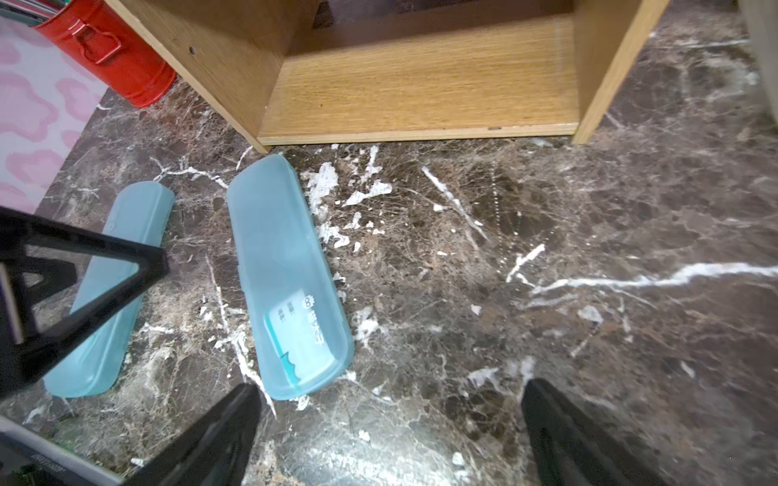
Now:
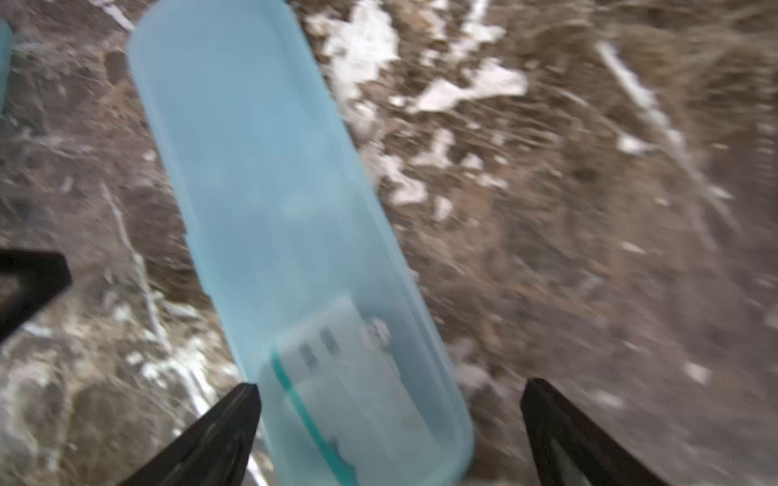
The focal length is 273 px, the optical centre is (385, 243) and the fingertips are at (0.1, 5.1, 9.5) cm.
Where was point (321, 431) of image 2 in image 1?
[282, 349]
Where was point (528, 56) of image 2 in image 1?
[393, 176]
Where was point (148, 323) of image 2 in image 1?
[219, 320]
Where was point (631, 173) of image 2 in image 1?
[438, 220]
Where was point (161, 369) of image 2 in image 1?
[223, 343]
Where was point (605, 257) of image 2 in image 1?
[430, 259]
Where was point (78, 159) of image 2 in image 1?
[196, 246]
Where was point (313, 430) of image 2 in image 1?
[279, 349]
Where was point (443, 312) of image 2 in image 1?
[356, 295]
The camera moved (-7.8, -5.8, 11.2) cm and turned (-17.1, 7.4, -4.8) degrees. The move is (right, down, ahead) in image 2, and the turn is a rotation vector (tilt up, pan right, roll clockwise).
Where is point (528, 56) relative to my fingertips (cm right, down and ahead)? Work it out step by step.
Match in image 1: (393, 176)
Lens distortion: small
Without the rotation = (393, 176) rotated by (17.1, -7.4, 4.8) degrees = (366, 79)
Parallax in x = 366 - 528 = -162 px
Pixels from centre = 366 - 385 = -19 px
Depth = (focal length * move right - pixels from centre * move ahead) / parallax = (273 * (-7.8) - (-19) * 11.2) / (-162) = (-2129.4 - (-212.8)) / (-162) = -1916.6 / (-162) = 11.8 cm
Right of the camera ~ 6.2 cm
Down from the camera ~ -7.5 cm
From the fingertips = (right, down, depth) - fingertips = (6.2, -7.5, 11.8) - (0.1, 5.1, 9.5) = (6.1, -12.6, 2.3) cm
Is that point where the fingertips would close? no
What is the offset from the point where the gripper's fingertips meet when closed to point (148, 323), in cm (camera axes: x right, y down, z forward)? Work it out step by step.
Match in image 1: (219, 320)
Lens distortion: small
Without the rotation = (219, 320) rotated by (17.1, -7.4, 4.8) degrees = (170, 223)
Parallax in y = 223 - 323 = -100 px
Pixels from centre = 223 - 243 = -20 px
Depth = (focal length * move down - pixels from centre * move ahead) / parallax = (273 * (-5.8) - (-20) * 11.2) / (-100) = (-1583.4 - (-224)) / (-100) = -1359.4 / (-100) = 13.6 cm
Right of the camera ~ -11.9 cm
Down from the camera ~ 3.7 cm
From the fingertips = (right, down, depth) - fingertips = (-11.9, 3.7, 13.6) - (0.1, 5.1, 9.5) = (-12.0, -1.4, 4.1) cm
Is that point where the fingertips would close? no
